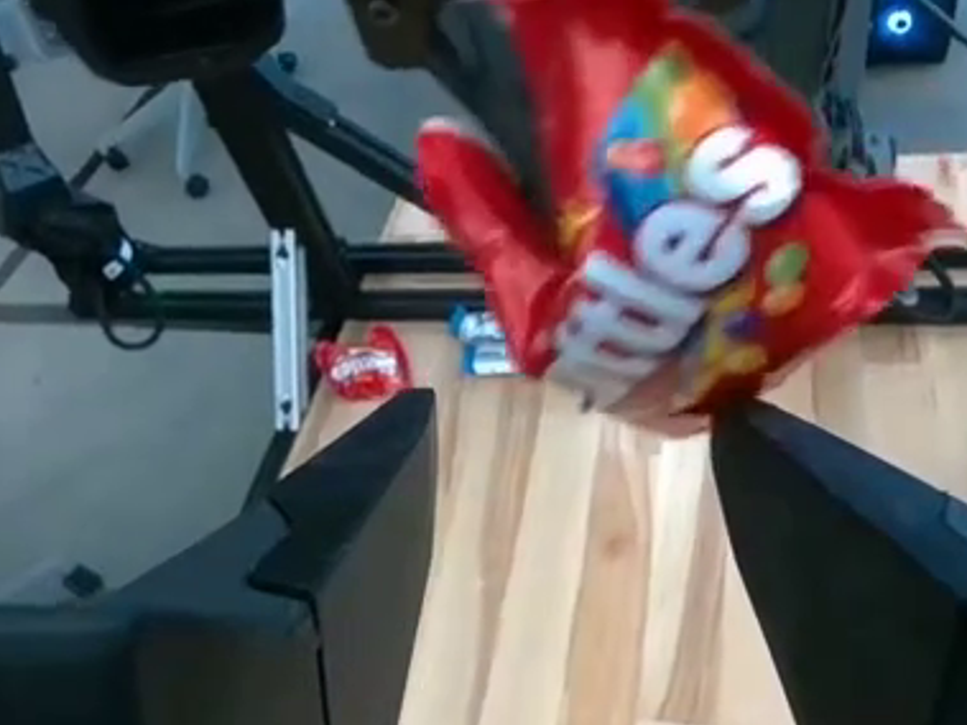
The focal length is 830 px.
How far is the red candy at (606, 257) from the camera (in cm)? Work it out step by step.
Physical span ≈ 4.3 cm
Edge pixels: (520, 367), (759, 67)
Span in the image = √((759 - 520)² + (367 - 67)²) = 384 px
Depth = focal length · physical span / span in the image = 830 · 4.3 / 384 = 9.3 cm
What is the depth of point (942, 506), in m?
0.075
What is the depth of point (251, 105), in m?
0.548
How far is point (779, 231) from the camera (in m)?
0.085
